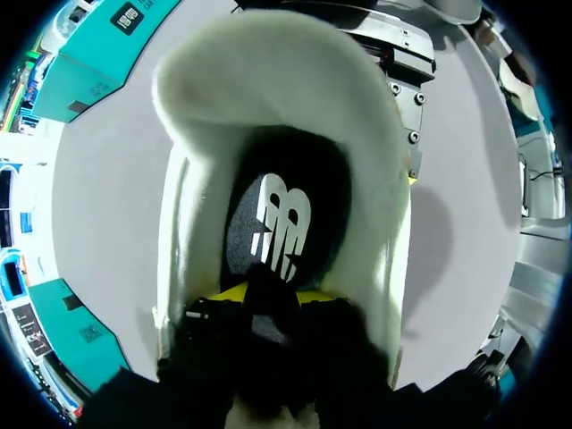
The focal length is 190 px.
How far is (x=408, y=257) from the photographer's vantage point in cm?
12.4

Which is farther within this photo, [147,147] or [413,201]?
[147,147]

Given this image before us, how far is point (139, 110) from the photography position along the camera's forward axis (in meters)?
0.15

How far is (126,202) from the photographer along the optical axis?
0.15 meters

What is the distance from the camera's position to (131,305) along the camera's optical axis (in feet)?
0.53

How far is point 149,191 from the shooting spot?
149 millimetres

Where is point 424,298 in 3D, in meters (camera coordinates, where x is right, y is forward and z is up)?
(0.132, 0.121, -0.076)

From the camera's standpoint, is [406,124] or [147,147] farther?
[147,147]

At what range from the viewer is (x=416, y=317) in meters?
0.12

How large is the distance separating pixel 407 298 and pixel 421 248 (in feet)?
0.15

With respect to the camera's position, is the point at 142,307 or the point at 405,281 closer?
the point at 405,281

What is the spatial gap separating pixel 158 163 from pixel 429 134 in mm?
247

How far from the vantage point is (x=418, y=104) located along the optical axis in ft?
0.19

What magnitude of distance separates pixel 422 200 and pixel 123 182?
0.948ft

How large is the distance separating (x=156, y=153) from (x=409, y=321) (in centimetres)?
28.7

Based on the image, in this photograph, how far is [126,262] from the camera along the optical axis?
6.22 inches

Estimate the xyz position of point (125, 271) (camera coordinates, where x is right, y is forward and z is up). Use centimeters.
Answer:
(-18.1, 15.9, -6.7)

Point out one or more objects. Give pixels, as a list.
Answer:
- black insole (277, 214)
